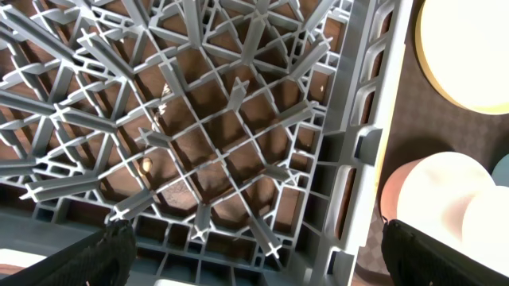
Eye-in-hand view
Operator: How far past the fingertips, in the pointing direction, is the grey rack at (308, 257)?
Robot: 10 cm
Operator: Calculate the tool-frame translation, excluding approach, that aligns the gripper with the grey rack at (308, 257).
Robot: 5 cm right / 13 cm down
